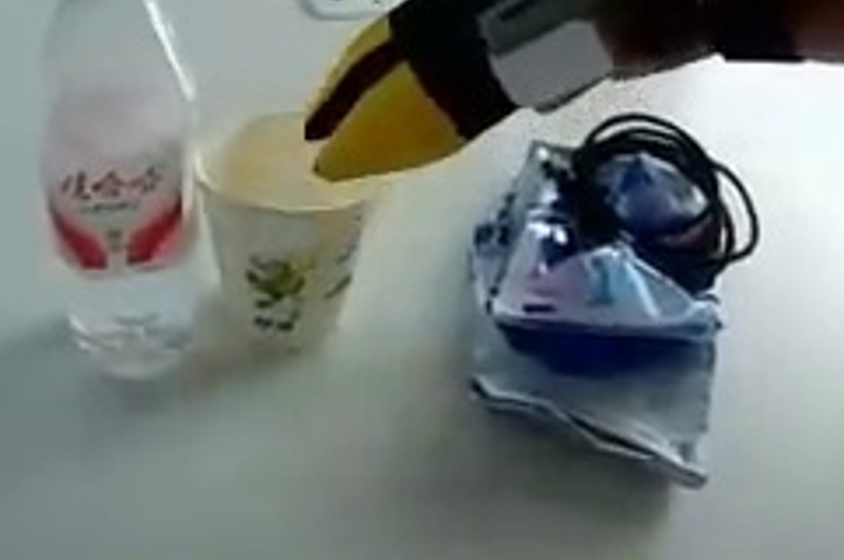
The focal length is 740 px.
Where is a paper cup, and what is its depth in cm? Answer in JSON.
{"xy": [285, 225], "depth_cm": 25.1}
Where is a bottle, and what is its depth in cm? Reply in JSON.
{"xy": [120, 96], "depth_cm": 20.0}
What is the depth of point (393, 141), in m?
0.215
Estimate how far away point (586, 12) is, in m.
0.183
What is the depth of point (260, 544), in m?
0.235
